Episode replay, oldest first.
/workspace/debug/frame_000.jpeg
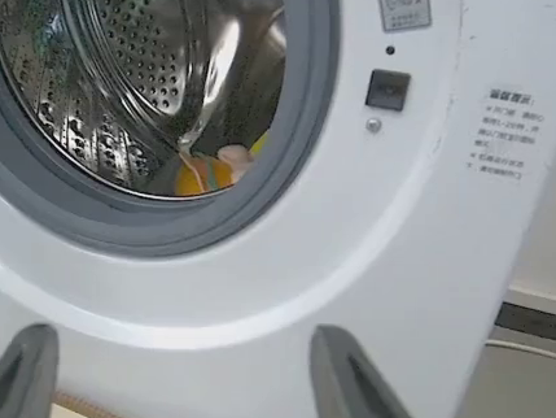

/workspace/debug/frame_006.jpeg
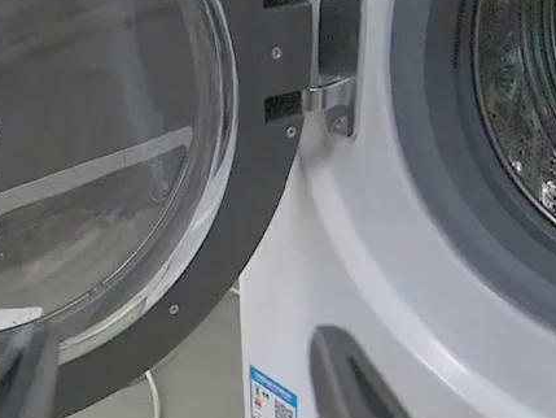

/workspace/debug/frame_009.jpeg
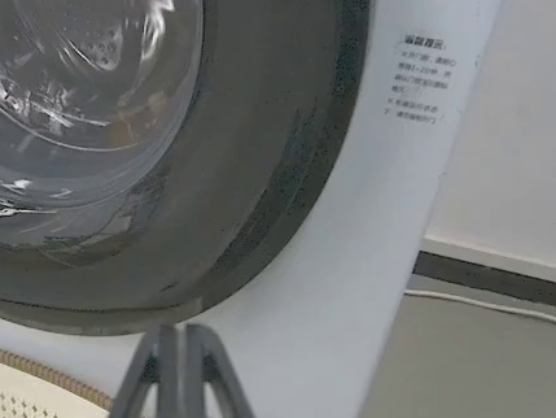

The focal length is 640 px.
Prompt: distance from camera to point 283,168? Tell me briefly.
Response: 0.383 meters or so.

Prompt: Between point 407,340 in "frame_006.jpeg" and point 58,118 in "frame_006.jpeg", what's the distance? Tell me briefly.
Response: About 0.315 meters, straight-line.

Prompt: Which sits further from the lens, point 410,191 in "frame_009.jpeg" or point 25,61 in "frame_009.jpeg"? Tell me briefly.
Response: Farther: point 25,61 in "frame_009.jpeg"

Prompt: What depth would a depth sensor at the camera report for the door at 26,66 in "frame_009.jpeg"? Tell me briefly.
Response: Roughly 0.491 meters from the viewpoint.

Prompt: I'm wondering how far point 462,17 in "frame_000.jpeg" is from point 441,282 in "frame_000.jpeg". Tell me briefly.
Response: My estimate is 0.158 meters.

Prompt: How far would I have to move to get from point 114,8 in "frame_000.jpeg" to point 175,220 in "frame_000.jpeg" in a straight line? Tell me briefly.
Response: I get 0.463 meters.

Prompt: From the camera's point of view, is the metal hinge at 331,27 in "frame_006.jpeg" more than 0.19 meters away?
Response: Yes

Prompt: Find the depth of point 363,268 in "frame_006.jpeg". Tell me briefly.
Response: Approximately 0.525 meters.

